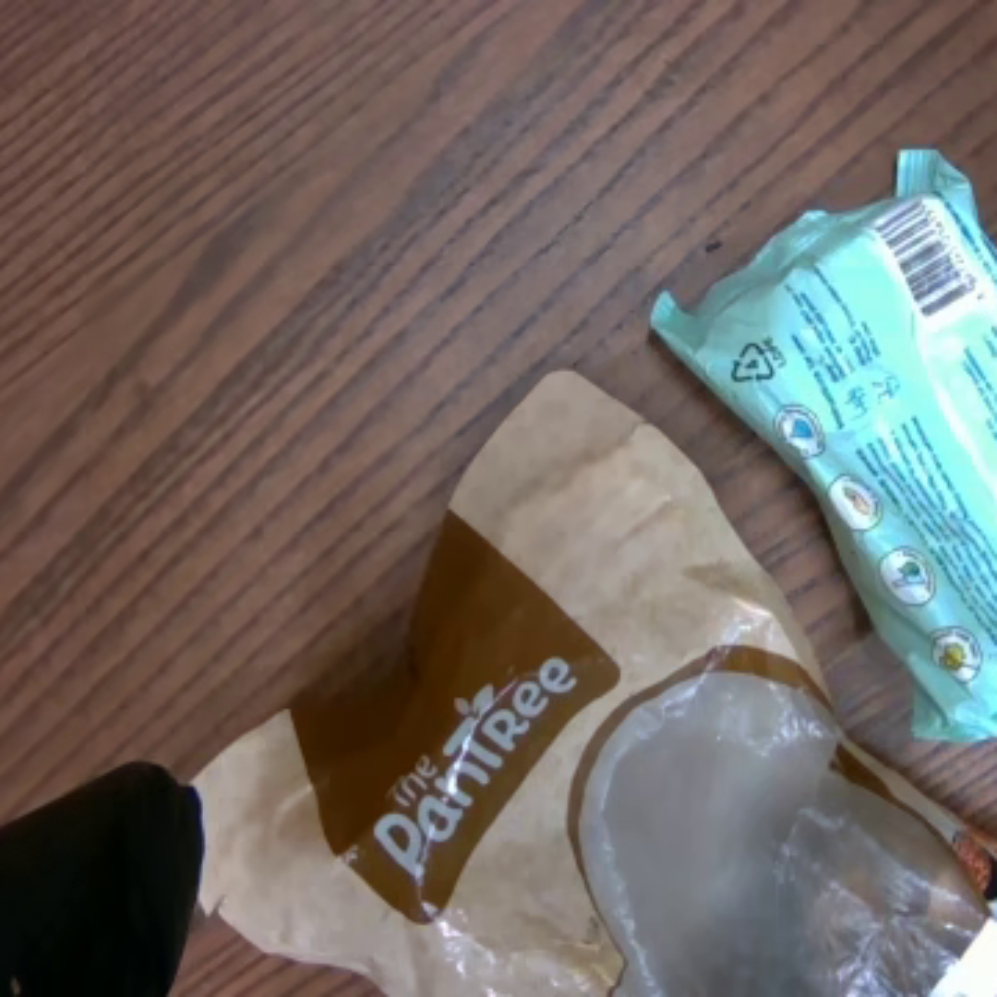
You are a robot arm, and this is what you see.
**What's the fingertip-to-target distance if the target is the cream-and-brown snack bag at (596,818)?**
12 cm

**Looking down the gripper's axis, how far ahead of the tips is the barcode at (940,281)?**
13 cm

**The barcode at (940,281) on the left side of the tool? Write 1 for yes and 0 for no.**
0

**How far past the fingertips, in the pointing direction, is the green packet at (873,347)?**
12 cm

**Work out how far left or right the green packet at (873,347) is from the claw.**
right 6 cm

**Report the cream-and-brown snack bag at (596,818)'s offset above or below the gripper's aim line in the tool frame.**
down 9 cm

